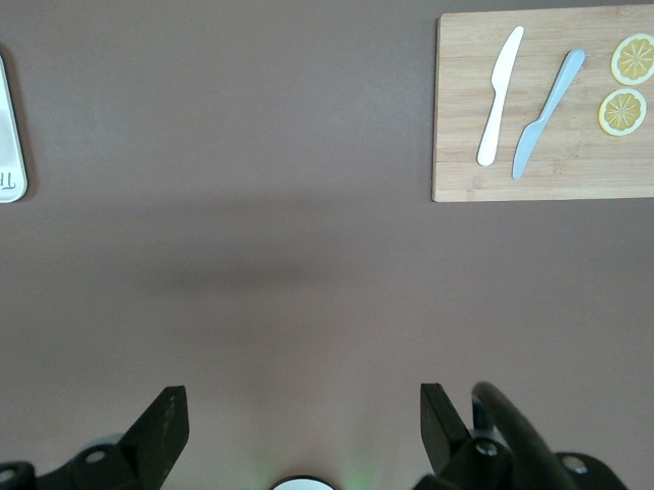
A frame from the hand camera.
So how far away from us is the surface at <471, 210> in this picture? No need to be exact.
about 56 cm
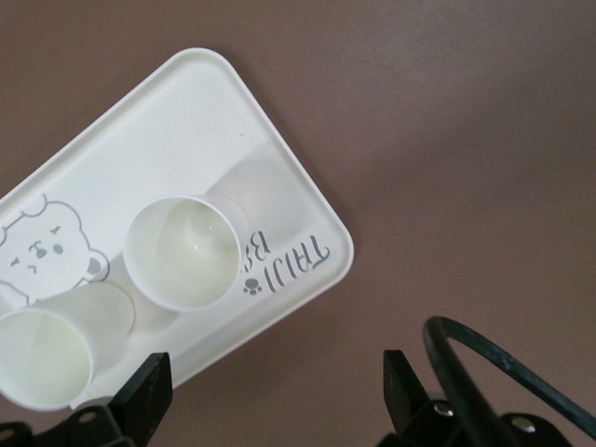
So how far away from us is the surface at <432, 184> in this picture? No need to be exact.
about 29 cm
